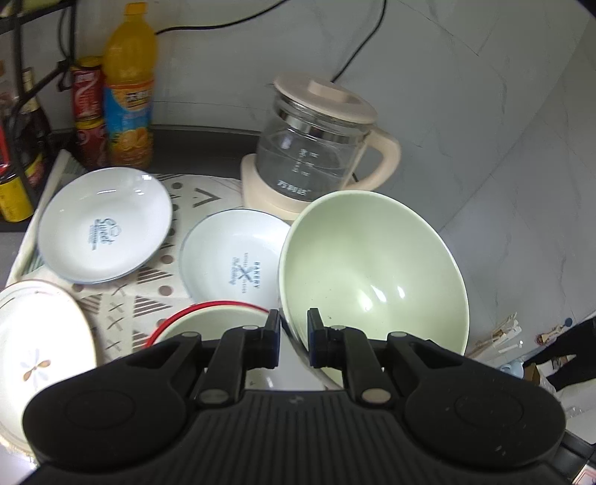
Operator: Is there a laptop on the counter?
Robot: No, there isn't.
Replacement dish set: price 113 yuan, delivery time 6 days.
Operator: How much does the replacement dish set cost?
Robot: The replacement dish set costs 113 yuan.
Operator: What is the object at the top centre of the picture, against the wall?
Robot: A glass electric kettle
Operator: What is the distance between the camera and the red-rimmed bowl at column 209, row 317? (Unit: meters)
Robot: 0.223 meters
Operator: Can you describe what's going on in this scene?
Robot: A black two-fingered gripper is reaching over a counter crowded with plates and bowls, with its fingers at a pale green bowl. Behind the dishes are an electric glass kettle, a bottle of orange drink and some red cans. The wall at the back is pale with grey marble-like veining.
